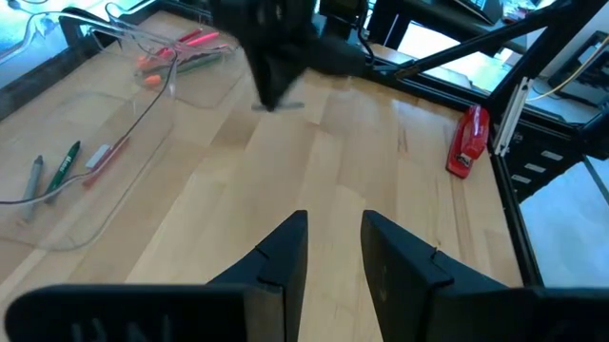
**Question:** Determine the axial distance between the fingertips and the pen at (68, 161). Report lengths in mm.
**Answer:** Around 255 mm to go.

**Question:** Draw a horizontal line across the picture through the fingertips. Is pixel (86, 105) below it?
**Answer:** No.

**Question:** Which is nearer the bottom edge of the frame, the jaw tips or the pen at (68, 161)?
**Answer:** The jaw tips are closer to the bottom edge than the pen at (68, 161).

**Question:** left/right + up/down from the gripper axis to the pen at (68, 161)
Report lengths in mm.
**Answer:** It's 299 mm left and 55 mm down.

